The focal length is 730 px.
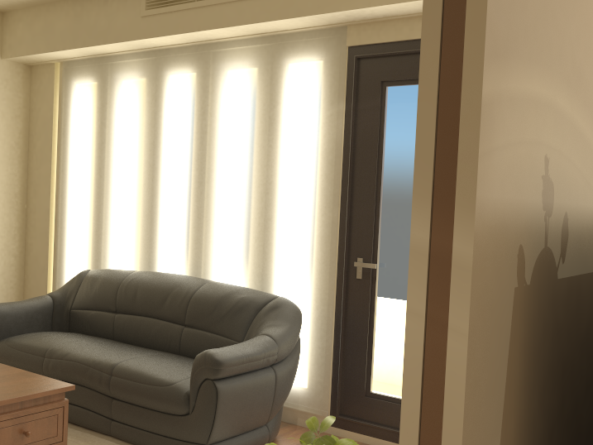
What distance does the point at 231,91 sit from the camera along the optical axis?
5164mm

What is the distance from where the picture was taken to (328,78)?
4.70 meters

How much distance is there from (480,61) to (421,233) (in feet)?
0.95

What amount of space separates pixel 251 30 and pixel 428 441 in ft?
13.2

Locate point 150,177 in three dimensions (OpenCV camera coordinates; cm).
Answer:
(-112, -35, 562)

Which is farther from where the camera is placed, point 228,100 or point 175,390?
point 228,100

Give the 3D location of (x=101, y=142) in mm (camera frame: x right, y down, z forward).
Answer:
(-1598, -654, 5945)

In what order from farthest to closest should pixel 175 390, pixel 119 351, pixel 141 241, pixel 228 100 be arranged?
1. pixel 141 241
2. pixel 228 100
3. pixel 119 351
4. pixel 175 390

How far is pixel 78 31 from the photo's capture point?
5.68 metres

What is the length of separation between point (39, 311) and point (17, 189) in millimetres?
1560

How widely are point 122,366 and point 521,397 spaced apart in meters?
3.30

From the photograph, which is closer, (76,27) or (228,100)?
(228,100)

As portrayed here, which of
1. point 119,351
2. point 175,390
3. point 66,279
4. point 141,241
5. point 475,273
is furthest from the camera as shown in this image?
point 66,279

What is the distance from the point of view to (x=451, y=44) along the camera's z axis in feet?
3.95

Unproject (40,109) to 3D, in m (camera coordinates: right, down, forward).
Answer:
(-2.27, -1.00, 6.44)

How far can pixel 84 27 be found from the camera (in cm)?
564

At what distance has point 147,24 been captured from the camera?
524 cm

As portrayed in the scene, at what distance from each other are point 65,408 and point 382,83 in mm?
2628

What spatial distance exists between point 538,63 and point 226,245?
3929 millimetres

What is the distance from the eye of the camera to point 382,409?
4518 mm

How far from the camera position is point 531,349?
57.5 inches

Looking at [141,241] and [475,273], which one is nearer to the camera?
[475,273]

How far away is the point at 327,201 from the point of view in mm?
4705
